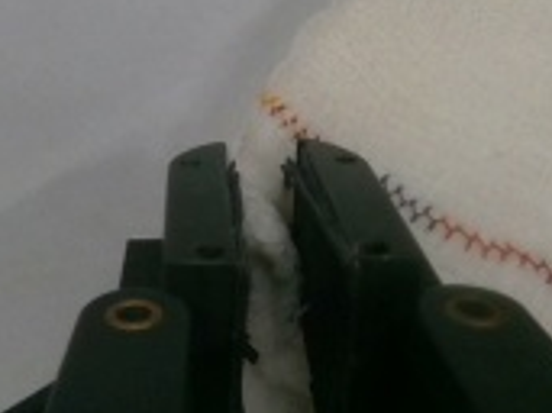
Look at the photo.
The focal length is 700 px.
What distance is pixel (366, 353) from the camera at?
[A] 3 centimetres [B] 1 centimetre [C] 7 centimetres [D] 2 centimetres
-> [C] 7 centimetres
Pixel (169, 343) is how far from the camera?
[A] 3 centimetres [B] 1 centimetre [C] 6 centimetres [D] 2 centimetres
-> [C] 6 centimetres
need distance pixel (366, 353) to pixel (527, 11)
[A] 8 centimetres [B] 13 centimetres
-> [A] 8 centimetres
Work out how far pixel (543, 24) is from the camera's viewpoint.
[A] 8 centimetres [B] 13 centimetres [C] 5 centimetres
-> [B] 13 centimetres
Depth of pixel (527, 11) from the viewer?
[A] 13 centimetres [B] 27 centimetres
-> [A] 13 centimetres
